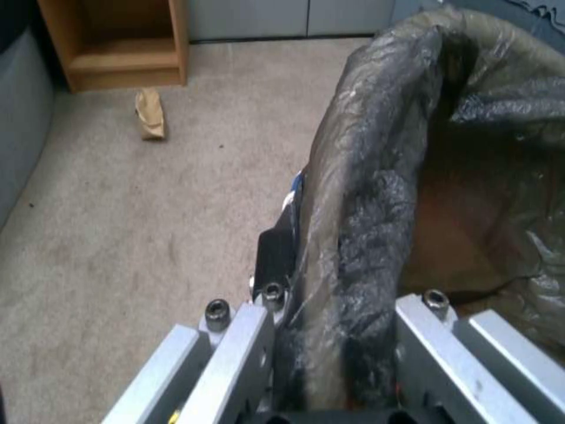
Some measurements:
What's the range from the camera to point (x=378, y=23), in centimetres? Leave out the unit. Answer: 132.1
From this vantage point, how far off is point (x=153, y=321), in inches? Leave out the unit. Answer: 22.1
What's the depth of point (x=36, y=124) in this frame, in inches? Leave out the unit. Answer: 30.7
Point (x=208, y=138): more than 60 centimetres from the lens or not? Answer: yep
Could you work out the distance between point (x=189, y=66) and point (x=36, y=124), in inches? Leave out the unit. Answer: 20.6
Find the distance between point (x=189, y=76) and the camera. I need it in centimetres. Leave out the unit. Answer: 107.3
